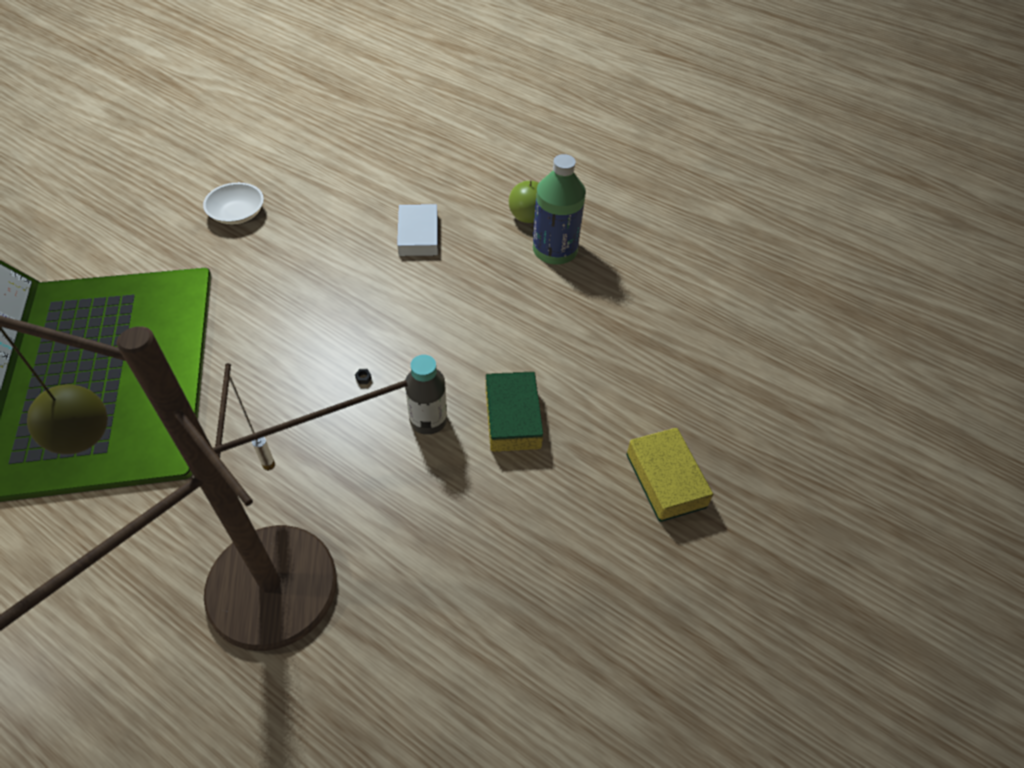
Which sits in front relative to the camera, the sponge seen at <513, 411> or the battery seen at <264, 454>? the battery
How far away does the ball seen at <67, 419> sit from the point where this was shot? 59.7 centimeters
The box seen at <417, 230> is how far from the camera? 116.5 centimeters
